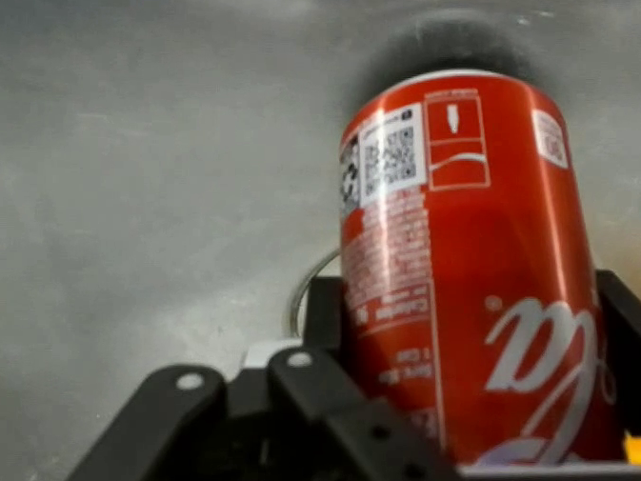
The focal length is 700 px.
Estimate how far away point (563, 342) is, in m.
0.128
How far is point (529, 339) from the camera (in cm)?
12.7
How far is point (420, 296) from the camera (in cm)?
13.5
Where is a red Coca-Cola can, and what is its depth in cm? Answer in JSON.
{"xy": [464, 226], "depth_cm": 13.7}
